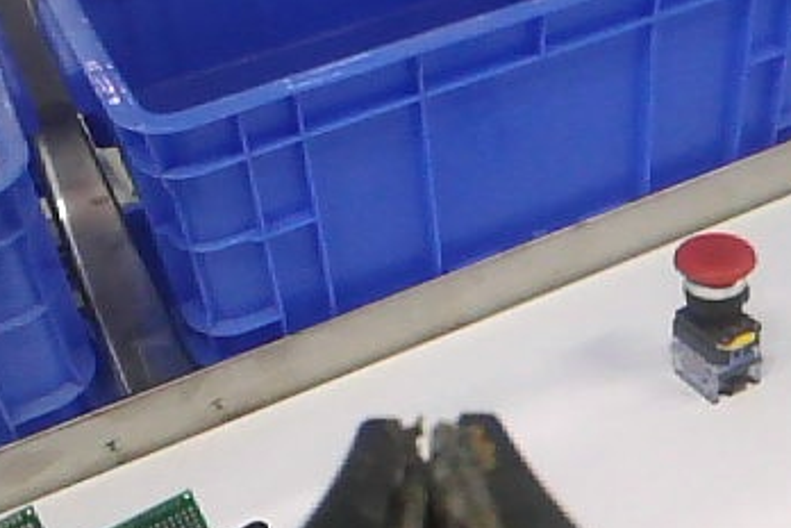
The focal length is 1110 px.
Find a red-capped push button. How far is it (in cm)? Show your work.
Pixel: (712, 262)
Opposite edges: (676, 260), (755, 260)
Apparent size = 755 - 676 = 79 px
Actual size ≈ 3.6 cm
Distance = focal length * actual size / apparent size = 1110 * 3.6 / 79 = 50.6 cm
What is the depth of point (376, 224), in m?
0.59
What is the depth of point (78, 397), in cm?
57.8
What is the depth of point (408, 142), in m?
0.57
